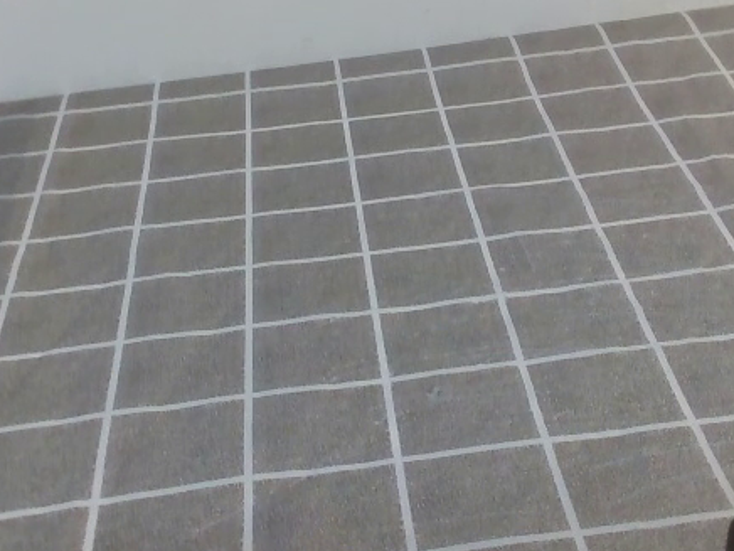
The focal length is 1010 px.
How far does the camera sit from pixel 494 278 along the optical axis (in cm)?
40.2

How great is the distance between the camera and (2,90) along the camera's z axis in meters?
0.568

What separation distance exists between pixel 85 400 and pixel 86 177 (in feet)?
0.535

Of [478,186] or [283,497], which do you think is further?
[478,186]

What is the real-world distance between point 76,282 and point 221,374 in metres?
0.095

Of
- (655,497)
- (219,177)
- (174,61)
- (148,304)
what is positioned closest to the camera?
(655,497)

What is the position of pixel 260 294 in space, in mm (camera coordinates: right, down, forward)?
(-43, 8, 410)

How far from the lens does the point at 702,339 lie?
14.15 inches

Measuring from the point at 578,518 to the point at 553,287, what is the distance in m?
0.115

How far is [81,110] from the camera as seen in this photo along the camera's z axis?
21.91 inches

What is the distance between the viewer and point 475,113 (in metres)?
0.513

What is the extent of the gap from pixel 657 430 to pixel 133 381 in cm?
18.8

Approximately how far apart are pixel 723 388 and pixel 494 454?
0.273ft

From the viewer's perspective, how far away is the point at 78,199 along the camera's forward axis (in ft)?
1.587

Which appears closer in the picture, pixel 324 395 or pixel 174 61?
pixel 324 395

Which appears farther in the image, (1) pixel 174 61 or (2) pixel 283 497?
(1) pixel 174 61

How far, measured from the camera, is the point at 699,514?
11.70 inches

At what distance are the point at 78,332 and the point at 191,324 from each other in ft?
0.146

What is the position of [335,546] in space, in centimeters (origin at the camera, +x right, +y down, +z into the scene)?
(-0.9, 8.2, 30.2)

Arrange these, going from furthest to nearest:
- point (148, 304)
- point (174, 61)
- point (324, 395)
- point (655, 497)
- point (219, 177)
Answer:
point (174, 61)
point (219, 177)
point (148, 304)
point (324, 395)
point (655, 497)

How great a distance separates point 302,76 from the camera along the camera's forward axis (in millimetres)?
565

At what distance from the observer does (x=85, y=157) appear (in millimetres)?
516

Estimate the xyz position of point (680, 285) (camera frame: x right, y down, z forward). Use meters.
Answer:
(0.121, 0.004, 0.386)
